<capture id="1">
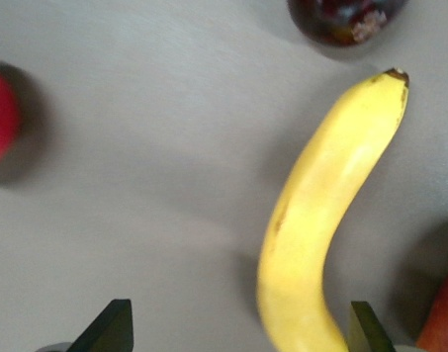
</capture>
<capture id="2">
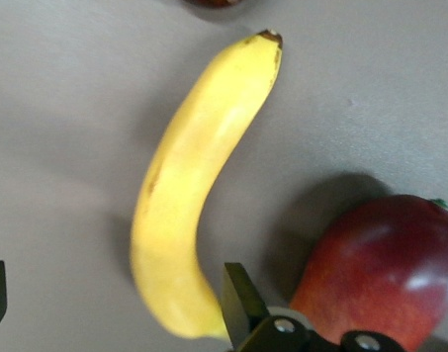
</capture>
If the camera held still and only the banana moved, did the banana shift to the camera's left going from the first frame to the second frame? yes
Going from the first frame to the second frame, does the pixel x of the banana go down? yes
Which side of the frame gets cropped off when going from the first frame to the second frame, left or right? left
